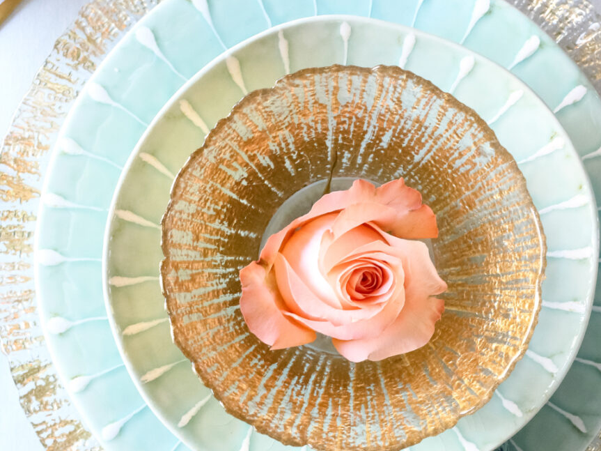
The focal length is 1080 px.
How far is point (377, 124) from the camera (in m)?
0.458
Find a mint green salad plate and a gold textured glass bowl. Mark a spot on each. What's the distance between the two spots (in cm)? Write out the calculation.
Mint green salad plate: pixel (209, 37), depth ≈ 48.2 cm
Gold textured glass bowl: pixel (345, 153), depth ≈ 47.4 cm
Gap in the image plane ≈ 8.0 cm
Depth gap = 48.2 - 47.4 = 0.8 cm
Total distance = √(gap in the image plane² + depth gap²) = √(8.0² + 0.8²) = 8.0 cm
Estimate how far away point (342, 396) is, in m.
0.452
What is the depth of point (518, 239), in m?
0.440
